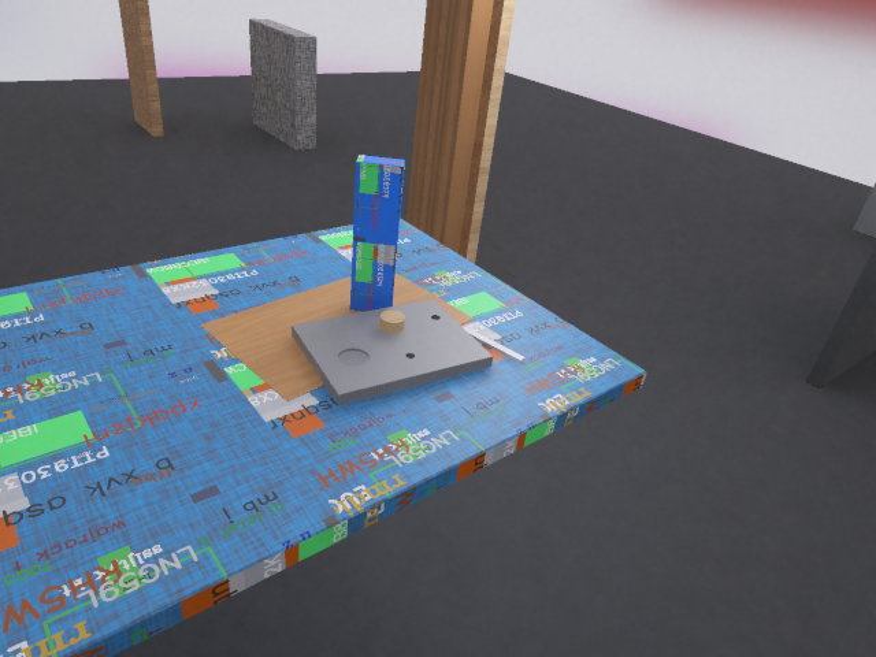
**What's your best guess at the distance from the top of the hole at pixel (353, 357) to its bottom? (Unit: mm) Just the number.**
3

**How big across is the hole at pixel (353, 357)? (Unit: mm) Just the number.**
40

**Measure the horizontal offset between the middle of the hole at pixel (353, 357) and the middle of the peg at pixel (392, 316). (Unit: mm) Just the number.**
92

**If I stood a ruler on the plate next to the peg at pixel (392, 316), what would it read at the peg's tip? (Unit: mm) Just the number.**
17

